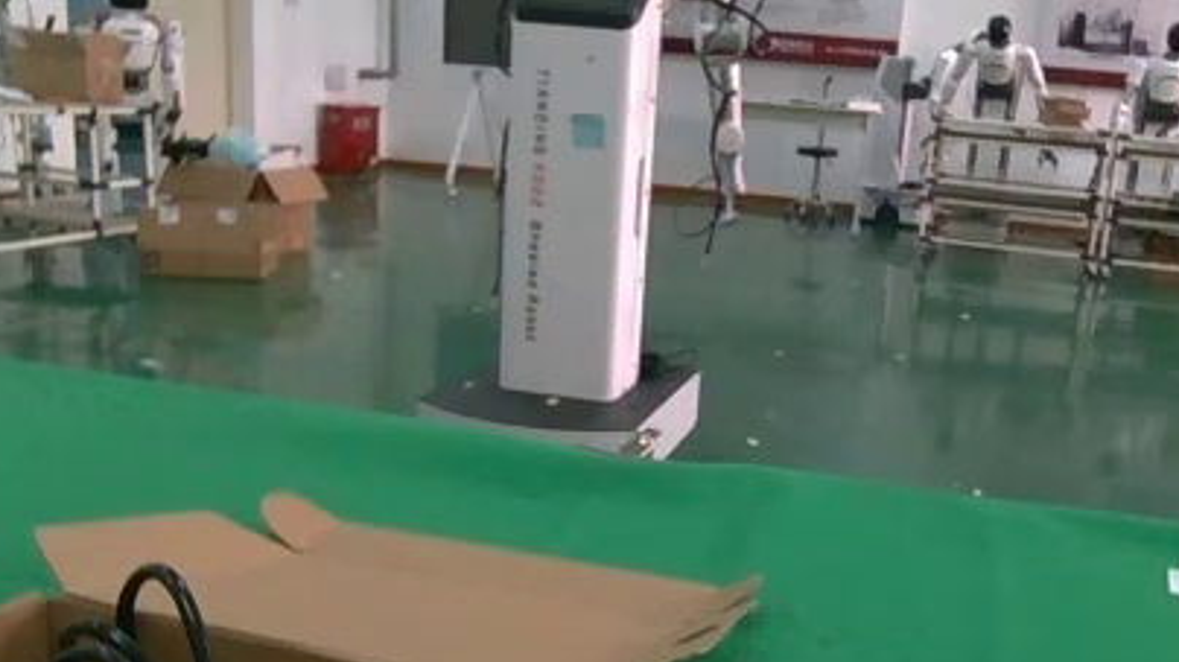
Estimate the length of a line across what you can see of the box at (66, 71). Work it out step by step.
Real size ≈ 28.4 cm
Opposite edges: (65, 102), (69, 32)
Apparent size = √((69 − 65)² + (102 − 32)²) = 70 px
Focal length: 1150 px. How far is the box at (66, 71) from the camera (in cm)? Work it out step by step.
Depth = focal length × real size ÷ apparent size = 1150 × 28.4 ÷ 70 = 466.6 cm
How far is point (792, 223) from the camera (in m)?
6.648
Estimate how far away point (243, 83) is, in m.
6.385
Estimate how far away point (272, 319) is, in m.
4.258
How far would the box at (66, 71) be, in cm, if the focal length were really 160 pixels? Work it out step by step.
Depth = focal length × real size ÷ apparent size = 160 × 28.4 ÷ 70 = 64.9 cm
